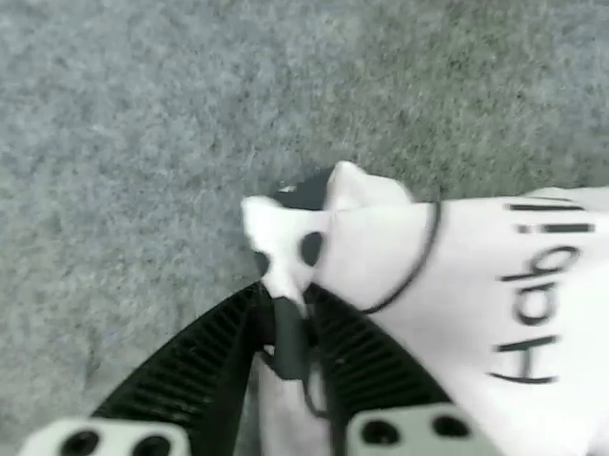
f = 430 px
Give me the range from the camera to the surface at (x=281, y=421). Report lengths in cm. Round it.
12 centimetres
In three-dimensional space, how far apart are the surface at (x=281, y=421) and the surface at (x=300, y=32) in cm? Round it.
11 centimetres
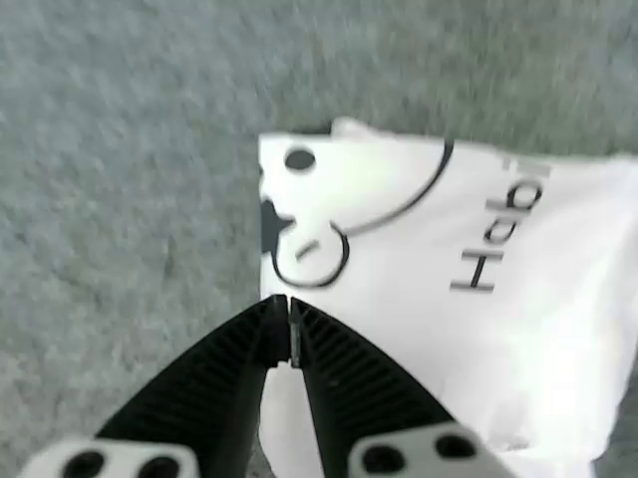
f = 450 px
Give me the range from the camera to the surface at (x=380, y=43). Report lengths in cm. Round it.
19 centimetres
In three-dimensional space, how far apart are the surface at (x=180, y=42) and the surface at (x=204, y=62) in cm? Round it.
1 centimetre
